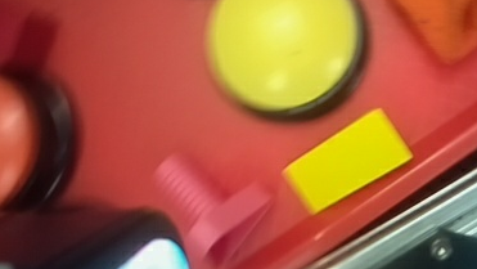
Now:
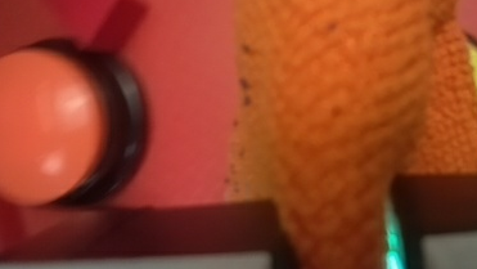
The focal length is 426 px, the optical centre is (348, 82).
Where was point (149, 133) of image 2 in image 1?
[80, 127]
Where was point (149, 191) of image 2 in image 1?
[92, 176]
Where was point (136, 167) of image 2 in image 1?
[76, 159]
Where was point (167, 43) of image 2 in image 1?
[78, 48]
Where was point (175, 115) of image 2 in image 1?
[98, 105]
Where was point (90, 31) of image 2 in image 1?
[9, 51]
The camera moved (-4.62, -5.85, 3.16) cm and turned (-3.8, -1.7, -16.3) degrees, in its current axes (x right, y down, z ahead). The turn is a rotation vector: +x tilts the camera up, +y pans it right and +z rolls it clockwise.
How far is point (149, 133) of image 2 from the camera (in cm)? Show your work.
Same point in image 1: (80, 127)
Lens distortion: too large to triangulate
Depth ≈ 21.1 cm
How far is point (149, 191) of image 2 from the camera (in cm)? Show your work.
Same point in image 1: (92, 176)
Lens distortion: too large to triangulate
Depth ≈ 21.0 cm
